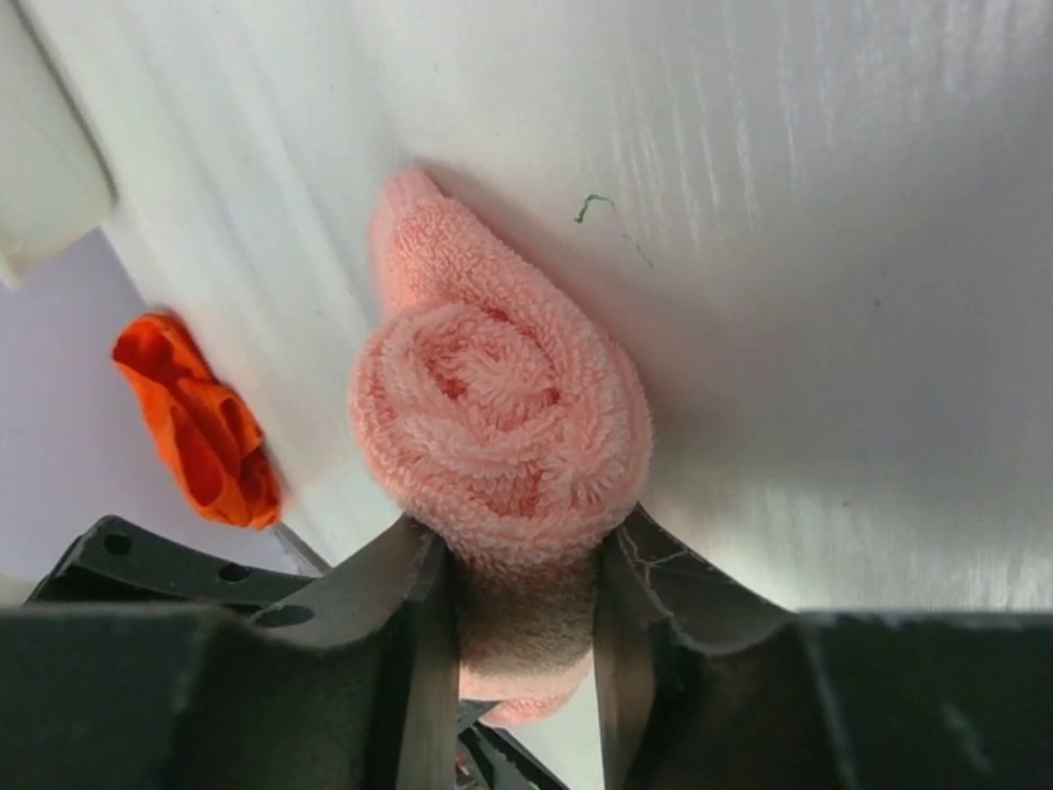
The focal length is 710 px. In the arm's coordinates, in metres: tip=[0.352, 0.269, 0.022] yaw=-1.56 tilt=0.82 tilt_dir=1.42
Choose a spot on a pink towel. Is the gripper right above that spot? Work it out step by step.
Pink towel: pixel (497, 402)
Spot straight below the gripper: (592, 431)
Gap right in the picture ~ 0.002 m
Gap up in the picture ~ 0.029 m
Picture right, in the arm's axes = (cos(yaw), sin(yaw)) = (cos(-1.56), sin(-1.56)) = (0.011, -1.000)
Picture up, in the arm's axes = (-sin(yaw), cos(yaw)) = (1.000, 0.011)
Move = gap right * picture right + gap up * picture up = 0.002 * (0.011, -1.000) + 0.029 * (1.000, 0.011) = (0.029, -0.002) m
Goal = tip + move = (0.352, 0.269) + (0.029, -0.002) = (0.381, 0.267) m
Length of the move = sqrt(0.029**2 + (-0.002)**2) = 0.029 m
Lined up (within 0.02 m)? 0.029 >= 0.02, so no
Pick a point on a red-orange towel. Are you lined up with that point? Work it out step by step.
Red-orange towel: pixel (203, 427)
Spot straight below the gripper: (592, 431)
Gap right in the picture ~ -0.363 m
Gap up in the picture ~ -0.264 m
Picture right, in the arm's axes = (cos(yaw), sin(yaw)) = (cos(-1.56), sin(-1.56)) = (0.011, -1.000)
Picture up, in the arm's axes = (-sin(yaw), cos(yaw)) = (1.000, 0.011)
Move = gap right * picture right + gap up * picture up = -0.363 * (0.011, -1.000) + (-0.264) * (1.000, 0.011) = (-0.268, 0.360) m
Goal = tip + move = (0.352, 0.269) + (-0.268, 0.360) = (0.084, 0.629) m
Length of the move = sqrt((-0.268)**2 + 0.360**2) = 0.449 m
Lined up (within 0.02 m)? 0.449 >= 0.02, so no
